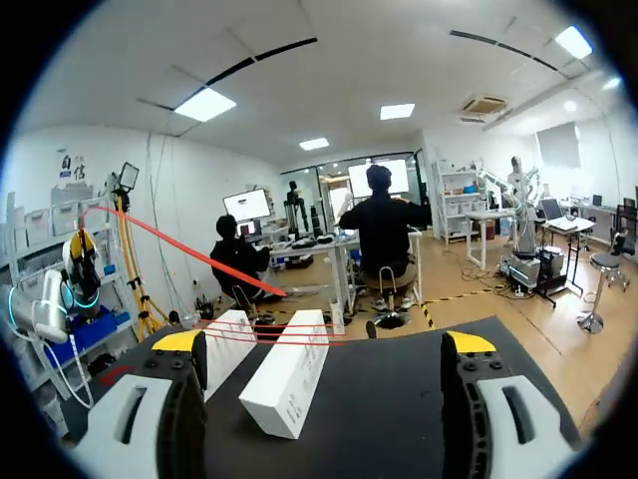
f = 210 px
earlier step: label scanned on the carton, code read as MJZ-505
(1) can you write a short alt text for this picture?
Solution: a fisheye view of a robotics lab with gripper parts over a dark table and two people working in the background.
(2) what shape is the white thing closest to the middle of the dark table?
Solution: a long rectangular box
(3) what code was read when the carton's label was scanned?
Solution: MJZ-505
(4) Tell me the distance between the blocks at x=294, y=374 and the spot at pixel x=271, y=367.
Solution: 4 cm.
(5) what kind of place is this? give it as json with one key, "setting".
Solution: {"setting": "robotics lab or workshop"}
